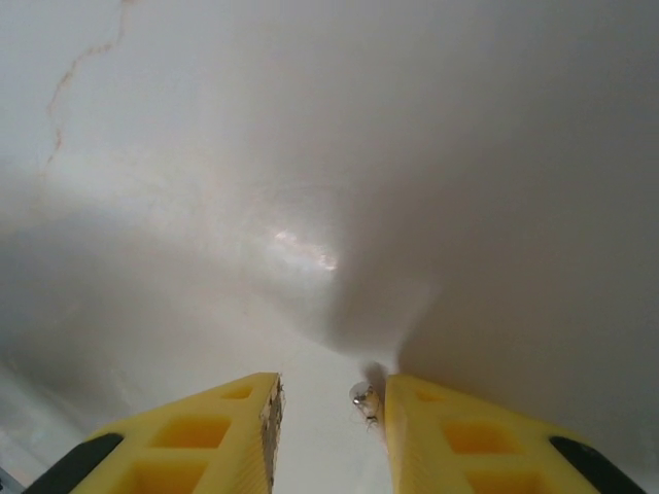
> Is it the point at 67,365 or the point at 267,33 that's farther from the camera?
point at 67,365
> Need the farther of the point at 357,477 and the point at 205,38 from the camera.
point at 357,477
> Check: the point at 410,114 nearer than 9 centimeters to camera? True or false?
True.
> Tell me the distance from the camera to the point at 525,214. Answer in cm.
6.6
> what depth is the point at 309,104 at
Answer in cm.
7.6
